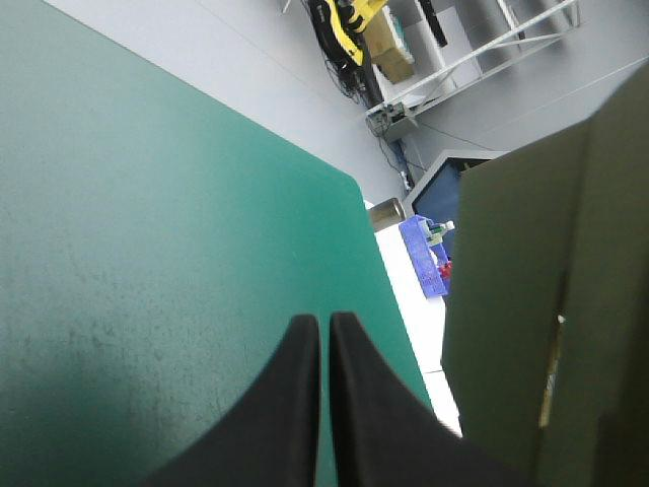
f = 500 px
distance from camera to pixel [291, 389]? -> 8.3 cm.
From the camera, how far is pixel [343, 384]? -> 8.8 cm.
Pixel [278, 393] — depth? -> 8.2 cm.
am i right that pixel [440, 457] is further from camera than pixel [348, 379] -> No.
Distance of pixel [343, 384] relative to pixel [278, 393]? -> 1.2 cm.
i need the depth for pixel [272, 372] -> 8.9 cm.
